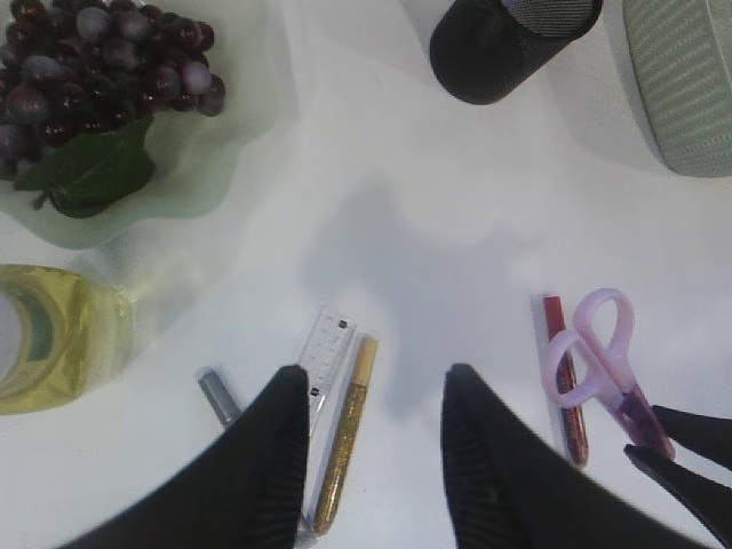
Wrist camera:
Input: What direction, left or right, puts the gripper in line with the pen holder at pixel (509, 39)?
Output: right
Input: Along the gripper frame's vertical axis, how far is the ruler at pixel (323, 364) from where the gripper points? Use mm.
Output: down by 136 mm
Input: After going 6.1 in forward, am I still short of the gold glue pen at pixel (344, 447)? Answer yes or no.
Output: yes
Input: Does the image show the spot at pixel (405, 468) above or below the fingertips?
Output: below
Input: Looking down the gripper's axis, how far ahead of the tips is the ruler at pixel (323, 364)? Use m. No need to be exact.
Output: roughly 0.23 m
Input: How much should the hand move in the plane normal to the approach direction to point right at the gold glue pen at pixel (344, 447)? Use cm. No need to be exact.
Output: left by 2 cm, down by 18 cm
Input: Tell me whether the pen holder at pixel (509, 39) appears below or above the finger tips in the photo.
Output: above
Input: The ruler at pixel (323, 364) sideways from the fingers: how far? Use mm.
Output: left by 34 mm
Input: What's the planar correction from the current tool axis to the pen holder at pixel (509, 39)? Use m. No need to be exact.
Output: right by 0.09 m, up by 0.07 m
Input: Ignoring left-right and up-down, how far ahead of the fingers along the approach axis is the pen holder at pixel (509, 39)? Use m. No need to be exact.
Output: roughly 0.29 m
